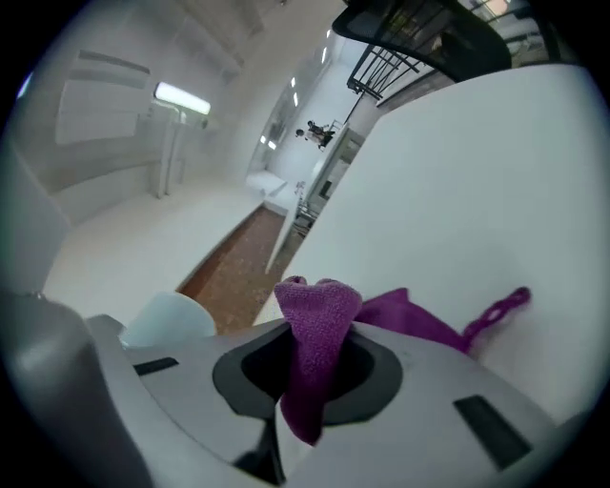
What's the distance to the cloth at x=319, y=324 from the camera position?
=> 7.5 cm from the camera.
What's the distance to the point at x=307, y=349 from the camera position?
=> 7.3 cm from the camera.
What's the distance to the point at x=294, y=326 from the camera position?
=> 8.0 cm from the camera.
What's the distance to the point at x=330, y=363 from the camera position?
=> 7.0 cm from the camera.
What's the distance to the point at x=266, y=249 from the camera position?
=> 212.8 cm from the camera.
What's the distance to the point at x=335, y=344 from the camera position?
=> 7.2 cm from the camera.
